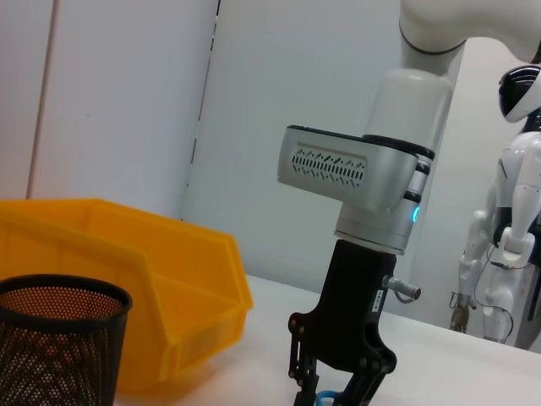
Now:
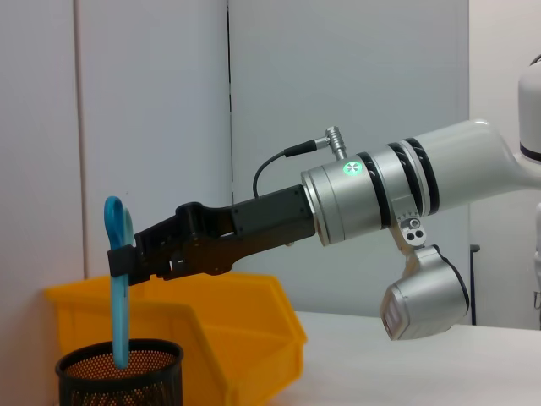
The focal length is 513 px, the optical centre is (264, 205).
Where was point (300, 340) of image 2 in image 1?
[246, 305]
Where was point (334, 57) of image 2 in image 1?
[330, 23]
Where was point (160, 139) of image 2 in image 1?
[133, 66]
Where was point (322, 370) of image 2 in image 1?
[258, 337]
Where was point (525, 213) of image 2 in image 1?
[462, 217]
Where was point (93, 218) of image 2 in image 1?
[47, 136]
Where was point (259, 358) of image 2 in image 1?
[199, 315]
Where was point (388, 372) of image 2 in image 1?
hidden
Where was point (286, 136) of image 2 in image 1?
[263, 94]
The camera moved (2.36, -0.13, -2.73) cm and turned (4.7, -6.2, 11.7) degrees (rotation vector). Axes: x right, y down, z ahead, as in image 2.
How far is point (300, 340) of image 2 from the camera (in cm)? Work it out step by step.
Same point in image 1: (246, 305)
Lens distortion: small
Corrected for the turn = (246, 305) rotated by (-4.7, 6.2, -11.7) degrees = (327, 346)
Shift in x = 327 - 300 = 27 px
Pixels from centre = 327 - 264 = 63 px
Depth = (focal length * move right - pixels from centre * move ahead) / shift = (513 * 2.36 - 63 * (-2.73)) / 27 = (1210.68 - (-171.99)) / 27 = 1382.67 / 27 = 51.2 cm
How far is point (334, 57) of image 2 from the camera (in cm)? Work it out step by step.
Same point in image 1: (330, 23)
Lens distortion: small
Corrected for the turn = (330, 23) rotated by (-4.7, 6.2, -11.7) degrees = (351, 51)
Shift in x = 351 - 334 = 17 px
Pixels from centre = 351 - 264 = 87 px
Depth = (focal length * move right - pixels from centre * move ahead) / shift = (513 * 2.36 - 87 * (-2.73)) / 17 = (1210.68 - (-237.51)) / 17 = 1448.19 / 17 = 85.2 cm
